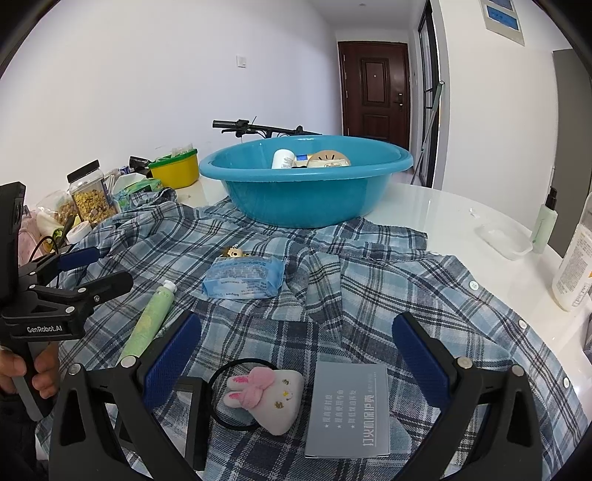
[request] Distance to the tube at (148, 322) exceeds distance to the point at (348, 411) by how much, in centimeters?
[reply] 6.6
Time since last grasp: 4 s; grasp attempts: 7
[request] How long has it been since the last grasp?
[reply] 4 seconds.
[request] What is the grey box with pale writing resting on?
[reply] The blue plaid cloth.
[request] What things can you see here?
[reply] A blue basin, a plaid cloth, a green tube, a blue packet, a grey box, a white item with a pink bow, a jar, a yellow tub, some bottles, a hand and a dark door.
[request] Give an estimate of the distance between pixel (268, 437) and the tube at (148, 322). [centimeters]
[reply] 14.3
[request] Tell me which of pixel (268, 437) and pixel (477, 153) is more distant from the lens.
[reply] pixel (477, 153)
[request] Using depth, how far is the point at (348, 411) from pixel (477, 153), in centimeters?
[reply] 160.7
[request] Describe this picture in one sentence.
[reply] A gripper reaches over a white table spread with a blue plaid cloth, where a large blue basin and various small items sit in a white-walled room.
